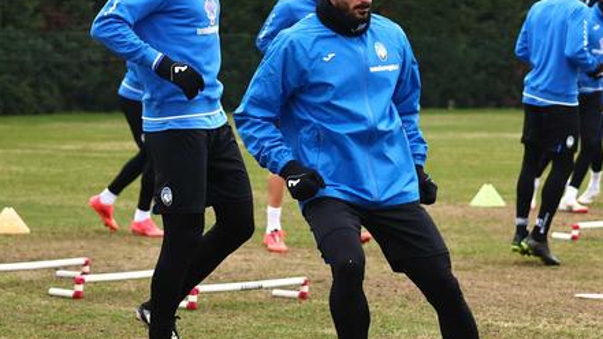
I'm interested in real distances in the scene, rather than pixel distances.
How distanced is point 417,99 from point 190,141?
112cm

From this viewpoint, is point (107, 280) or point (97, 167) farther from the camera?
point (97, 167)

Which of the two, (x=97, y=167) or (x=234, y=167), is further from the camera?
(x=97, y=167)

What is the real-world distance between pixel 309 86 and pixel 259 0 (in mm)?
29529

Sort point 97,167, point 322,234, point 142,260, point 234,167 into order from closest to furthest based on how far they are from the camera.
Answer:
point 322,234
point 234,167
point 142,260
point 97,167

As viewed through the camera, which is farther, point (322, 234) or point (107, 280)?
point (107, 280)

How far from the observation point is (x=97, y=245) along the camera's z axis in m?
12.7

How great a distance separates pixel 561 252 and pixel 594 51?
391cm

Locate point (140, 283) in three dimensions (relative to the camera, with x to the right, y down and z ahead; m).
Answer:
(-1.00, 0.70, 10.71)

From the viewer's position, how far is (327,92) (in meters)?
6.78

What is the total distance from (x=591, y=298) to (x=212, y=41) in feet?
11.1

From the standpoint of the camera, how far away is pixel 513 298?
33.3ft

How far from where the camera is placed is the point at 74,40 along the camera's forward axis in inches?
1311

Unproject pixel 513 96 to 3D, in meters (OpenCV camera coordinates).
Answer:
(4.84, -1.67, 39.16)

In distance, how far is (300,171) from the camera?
21.7 feet

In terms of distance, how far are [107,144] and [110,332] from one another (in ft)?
53.1

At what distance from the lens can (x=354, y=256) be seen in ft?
21.6

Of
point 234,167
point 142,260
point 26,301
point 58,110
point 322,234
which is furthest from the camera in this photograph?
point 58,110

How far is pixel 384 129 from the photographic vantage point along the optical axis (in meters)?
6.80

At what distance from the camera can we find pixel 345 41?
6824 mm

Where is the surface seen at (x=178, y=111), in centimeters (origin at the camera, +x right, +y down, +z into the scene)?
(-55, -26, 768)

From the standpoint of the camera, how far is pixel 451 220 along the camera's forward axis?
1468 cm

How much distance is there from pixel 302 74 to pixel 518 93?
108ft
